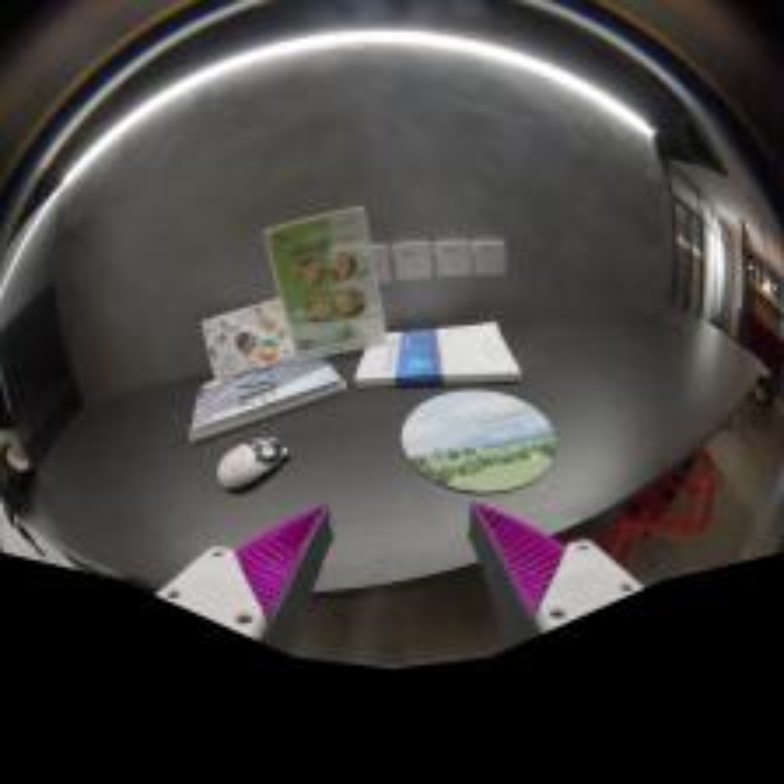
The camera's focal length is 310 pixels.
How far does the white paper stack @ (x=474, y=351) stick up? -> approximately 3.1 centimeters
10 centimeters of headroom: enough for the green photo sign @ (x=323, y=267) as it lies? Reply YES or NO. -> NO
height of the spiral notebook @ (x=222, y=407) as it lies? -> approximately 2.4 centimeters
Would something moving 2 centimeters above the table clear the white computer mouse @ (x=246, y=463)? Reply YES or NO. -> NO
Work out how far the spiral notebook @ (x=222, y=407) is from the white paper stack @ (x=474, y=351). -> approximately 50.7 centimeters
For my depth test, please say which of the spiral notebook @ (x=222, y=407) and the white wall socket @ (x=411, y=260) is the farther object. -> the white wall socket
